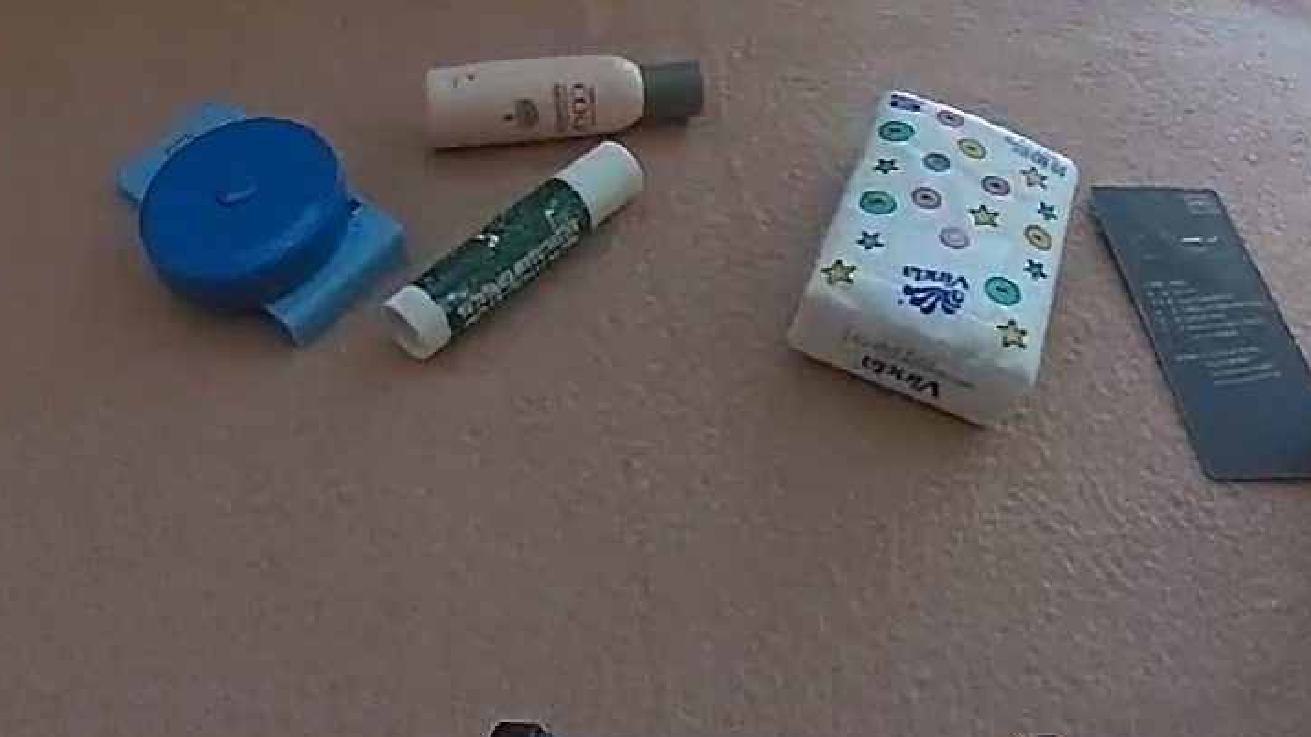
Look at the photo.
Prompt: Which half, bottom or top, does the blue round tape measure occupy after the frame is given a three-quarter turn clockwise?
Response: bottom

Prompt: In a horizontally flipped copy of this image, which side of the blue round tape measure would the small pale bottle at 565,103 be on, left or right?
Response: left

Prompt: Relative to the white tissue pack, is the camera's pointing error a rightward one?
Response: no

Prompt: As a shutter curtain closes across the frame starting from the left, which is hidden last, the small pale bottle at 565,103 or the white tissue pack?
Response: the white tissue pack

